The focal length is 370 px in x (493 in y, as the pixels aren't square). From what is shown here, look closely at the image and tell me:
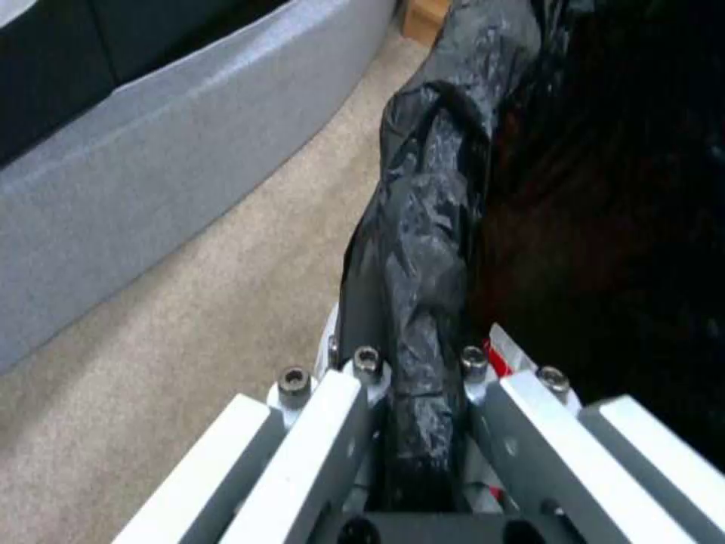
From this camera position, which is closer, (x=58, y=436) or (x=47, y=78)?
(x=47, y=78)

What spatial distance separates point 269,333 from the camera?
1.638 ft

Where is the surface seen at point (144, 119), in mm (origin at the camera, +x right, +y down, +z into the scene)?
(-241, -127, 404)

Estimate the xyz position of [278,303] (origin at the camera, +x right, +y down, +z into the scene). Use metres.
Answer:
(-0.119, 0.033, 0.522)

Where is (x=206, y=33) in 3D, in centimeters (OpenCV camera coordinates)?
(-19.3, -22.1, 45.2)

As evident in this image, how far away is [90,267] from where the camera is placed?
1.435 feet

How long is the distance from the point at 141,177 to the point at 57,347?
19.0 cm

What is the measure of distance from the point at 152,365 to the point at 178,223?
0.488 feet

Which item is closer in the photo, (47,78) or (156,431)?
(47,78)

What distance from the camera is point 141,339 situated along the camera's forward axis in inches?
18.45

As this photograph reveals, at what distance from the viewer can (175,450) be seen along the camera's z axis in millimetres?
418

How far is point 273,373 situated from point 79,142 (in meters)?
0.280

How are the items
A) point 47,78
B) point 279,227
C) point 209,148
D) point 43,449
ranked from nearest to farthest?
1. point 47,78
2. point 43,449
3. point 209,148
4. point 279,227

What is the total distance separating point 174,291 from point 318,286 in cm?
19.7

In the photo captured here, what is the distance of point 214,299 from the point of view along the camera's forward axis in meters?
0.510

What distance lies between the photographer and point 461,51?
13.8 centimetres

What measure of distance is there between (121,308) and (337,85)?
0.451 metres

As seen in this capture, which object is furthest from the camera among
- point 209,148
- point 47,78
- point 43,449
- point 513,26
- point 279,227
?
point 279,227

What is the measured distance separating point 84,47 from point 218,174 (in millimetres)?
197

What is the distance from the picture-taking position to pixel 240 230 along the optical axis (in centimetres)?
57.0

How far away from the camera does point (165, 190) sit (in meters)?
0.468

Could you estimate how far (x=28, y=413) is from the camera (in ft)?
1.344
